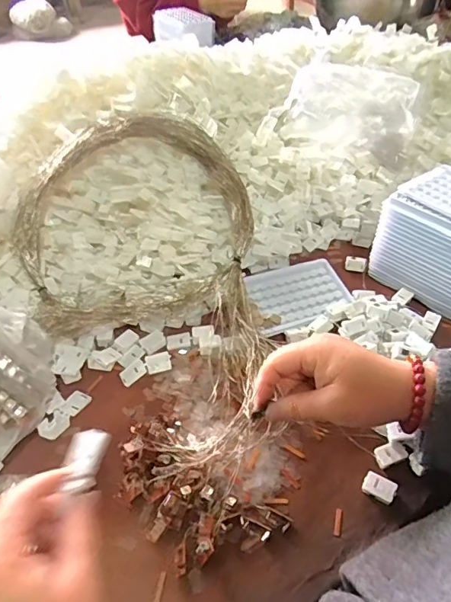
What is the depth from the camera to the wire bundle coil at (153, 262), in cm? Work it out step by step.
Opposite edges: (217, 144), (217, 396)
True size across the line of sight ≈ 30.0 cm
Size in pixels = 396 − 144 = 252 px
Focal length ≈ 470 px
Distance = focal length × true size ÷ size in pixels = 470 × 30.0 ÷ 252 = 56.0 cm
